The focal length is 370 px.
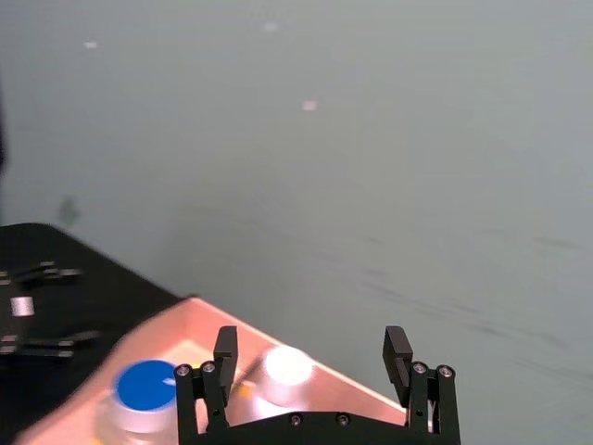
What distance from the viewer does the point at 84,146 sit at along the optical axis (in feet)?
2.260

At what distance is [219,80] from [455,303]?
44.1 cm

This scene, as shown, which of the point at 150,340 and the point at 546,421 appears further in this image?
the point at 546,421

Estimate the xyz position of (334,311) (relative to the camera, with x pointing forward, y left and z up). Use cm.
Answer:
(51.2, -5.7, -12.4)

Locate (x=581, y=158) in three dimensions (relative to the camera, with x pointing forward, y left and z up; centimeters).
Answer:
(35.7, -28.4, 6.4)

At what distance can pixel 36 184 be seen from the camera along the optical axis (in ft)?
2.574

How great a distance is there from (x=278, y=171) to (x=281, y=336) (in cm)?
25.1

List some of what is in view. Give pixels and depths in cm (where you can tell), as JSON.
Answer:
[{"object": "watermelon frost", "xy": [144, 389]}, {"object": "facial cleanser", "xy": [284, 366], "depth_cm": 25.6}]

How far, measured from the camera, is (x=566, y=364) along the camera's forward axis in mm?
395

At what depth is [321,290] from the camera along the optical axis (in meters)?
0.515

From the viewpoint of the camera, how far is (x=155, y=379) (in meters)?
0.268

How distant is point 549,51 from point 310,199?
0.991ft

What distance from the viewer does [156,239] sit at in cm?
64.7

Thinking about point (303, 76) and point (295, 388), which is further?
point (303, 76)

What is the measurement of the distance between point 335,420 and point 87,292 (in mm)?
598

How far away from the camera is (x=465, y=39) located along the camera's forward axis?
1.260ft

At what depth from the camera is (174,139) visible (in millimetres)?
587
